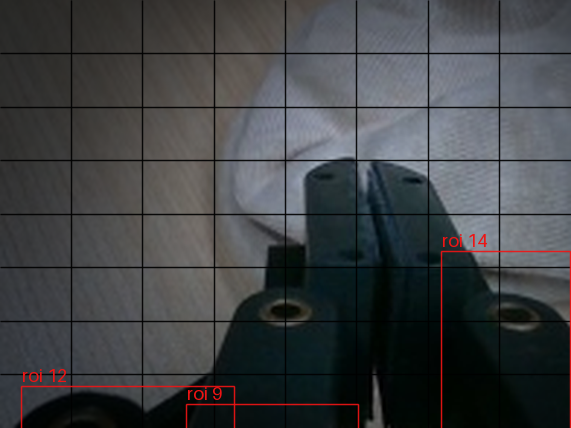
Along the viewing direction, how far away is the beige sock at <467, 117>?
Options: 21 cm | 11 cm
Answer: 11 cm
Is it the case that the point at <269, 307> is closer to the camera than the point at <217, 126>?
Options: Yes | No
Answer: Yes
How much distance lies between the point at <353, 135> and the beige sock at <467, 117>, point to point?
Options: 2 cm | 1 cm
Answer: 2 cm
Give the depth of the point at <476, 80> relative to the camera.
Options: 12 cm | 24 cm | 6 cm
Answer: 12 cm
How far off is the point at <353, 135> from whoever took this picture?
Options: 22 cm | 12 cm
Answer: 12 cm
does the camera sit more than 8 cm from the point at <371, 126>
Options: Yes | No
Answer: Yes
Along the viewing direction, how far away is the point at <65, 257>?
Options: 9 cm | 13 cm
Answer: 13 cm
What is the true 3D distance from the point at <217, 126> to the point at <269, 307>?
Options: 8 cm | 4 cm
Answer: 8 cm
